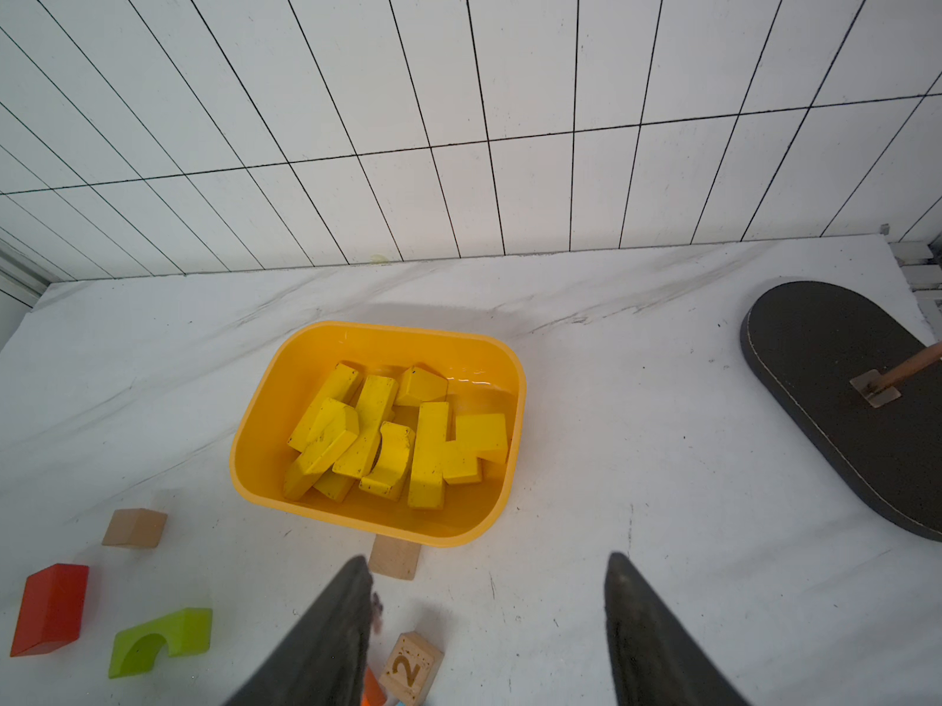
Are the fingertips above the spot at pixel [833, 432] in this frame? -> no
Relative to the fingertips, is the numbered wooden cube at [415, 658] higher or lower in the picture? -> lower
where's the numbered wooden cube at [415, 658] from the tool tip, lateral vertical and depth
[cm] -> 4.9 left, 21.5 down, 9.5 forward
